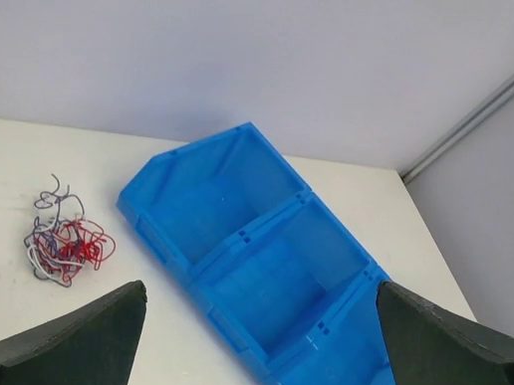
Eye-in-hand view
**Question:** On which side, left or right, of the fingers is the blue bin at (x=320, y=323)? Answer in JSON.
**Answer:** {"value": "right"}

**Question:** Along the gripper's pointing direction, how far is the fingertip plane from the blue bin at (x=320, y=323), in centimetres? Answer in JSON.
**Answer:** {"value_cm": 15.1}

